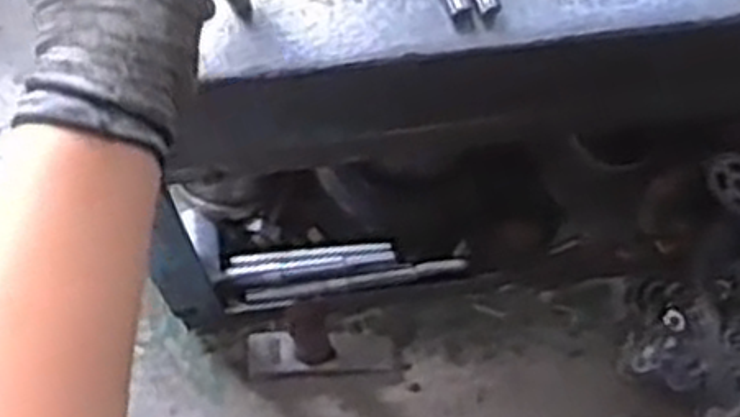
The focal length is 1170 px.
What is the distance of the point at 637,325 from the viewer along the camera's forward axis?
0.959 metres

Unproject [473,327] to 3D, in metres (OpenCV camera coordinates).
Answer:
(0.086, 0.099, 0.977)

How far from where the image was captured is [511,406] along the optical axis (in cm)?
95.8

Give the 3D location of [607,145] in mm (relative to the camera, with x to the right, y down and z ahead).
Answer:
(170, -45, 847)

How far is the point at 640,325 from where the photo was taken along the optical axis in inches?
37.63

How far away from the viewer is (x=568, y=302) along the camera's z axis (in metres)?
0.988

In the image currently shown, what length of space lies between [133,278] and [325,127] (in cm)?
22.4

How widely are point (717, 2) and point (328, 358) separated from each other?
46.2 cm

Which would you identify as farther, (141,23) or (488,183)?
(488,183)

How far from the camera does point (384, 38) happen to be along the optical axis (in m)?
0.583

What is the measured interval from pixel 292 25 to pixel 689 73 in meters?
0.315

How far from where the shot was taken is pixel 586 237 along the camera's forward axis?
928 millimetres

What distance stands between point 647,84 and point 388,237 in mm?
242

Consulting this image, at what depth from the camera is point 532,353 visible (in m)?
0.974

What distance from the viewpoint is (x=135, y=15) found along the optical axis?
1.392ft

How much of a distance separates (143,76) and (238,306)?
1.788ft

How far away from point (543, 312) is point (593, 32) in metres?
0.439

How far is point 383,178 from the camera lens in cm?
89.7

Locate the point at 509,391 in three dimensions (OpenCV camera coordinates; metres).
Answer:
(0.114, 0.150, 0.962)
